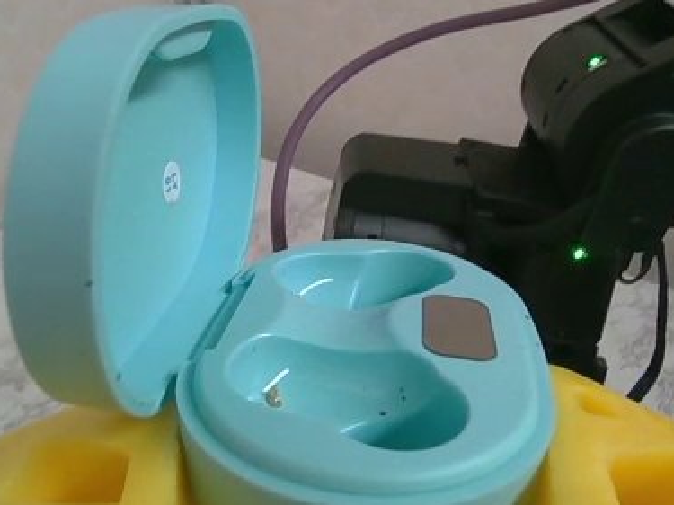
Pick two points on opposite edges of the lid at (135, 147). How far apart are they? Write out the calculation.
Real size ≈ 4.0 cm
Edges: (108, 407), (150, 7)
Apparent size = √((150 - 108)² + (407 - 7)²) = 402 px
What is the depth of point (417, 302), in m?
0.089
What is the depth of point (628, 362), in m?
0.591
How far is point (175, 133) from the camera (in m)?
0.090
